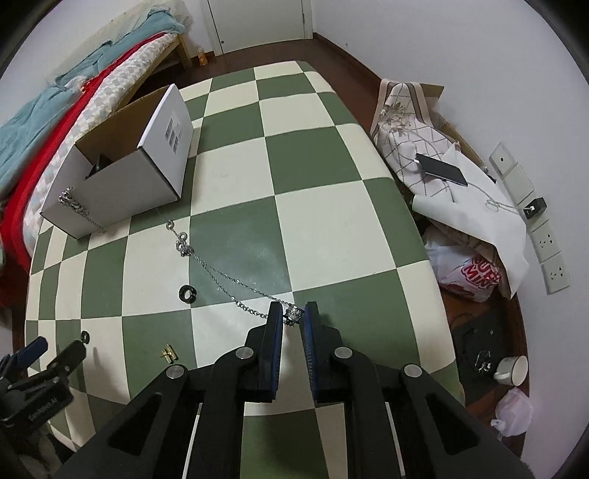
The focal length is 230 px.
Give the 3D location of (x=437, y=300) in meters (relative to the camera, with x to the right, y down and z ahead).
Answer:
(0.106, 0.036, 0.139)

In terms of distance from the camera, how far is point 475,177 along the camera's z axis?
461 millimetres

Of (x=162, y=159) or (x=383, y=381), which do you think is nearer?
(x=383, y=381)

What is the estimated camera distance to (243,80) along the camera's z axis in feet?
0.929

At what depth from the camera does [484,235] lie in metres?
0.341

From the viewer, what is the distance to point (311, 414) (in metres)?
0.118

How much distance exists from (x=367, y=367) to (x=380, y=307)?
8.5 centimetres

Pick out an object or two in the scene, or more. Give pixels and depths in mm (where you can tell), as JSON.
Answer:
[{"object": "chunky sparkling bead", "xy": [293, 313], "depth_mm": 145}, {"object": "silver necklace", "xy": [221, 275]}, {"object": "white cardboard box", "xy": [122, 184], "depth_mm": 151}, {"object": "green-and-cream checkered worktop", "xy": [331, 228], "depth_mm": 167}]

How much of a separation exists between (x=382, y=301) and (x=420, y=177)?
1.634 feet

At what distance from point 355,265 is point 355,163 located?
9.8 centimetres

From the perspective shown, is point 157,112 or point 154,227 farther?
point 154,227

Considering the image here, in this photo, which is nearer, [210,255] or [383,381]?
[383,381]

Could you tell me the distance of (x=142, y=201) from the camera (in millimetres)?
178

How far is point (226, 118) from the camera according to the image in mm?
238

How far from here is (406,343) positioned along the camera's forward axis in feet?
0.429

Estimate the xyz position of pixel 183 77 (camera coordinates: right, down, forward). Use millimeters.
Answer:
(-925, -1461, 1328)

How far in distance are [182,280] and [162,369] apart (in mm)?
74

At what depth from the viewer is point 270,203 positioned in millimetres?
180
